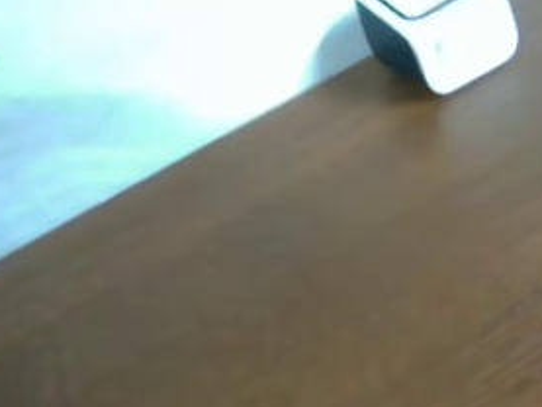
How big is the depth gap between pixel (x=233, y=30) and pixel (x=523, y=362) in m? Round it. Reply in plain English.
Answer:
by 0.30 metres
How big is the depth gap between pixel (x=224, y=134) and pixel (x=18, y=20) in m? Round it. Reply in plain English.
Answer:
by 0.11 metres
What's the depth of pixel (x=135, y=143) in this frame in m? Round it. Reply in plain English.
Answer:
Roughly 0.64 metres.
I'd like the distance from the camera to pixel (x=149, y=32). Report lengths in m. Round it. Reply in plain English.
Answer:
The camera is 0.60 metres from pixel (x=149, y=32).
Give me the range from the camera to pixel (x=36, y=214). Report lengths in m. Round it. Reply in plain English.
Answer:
Close to 0.64 metres.
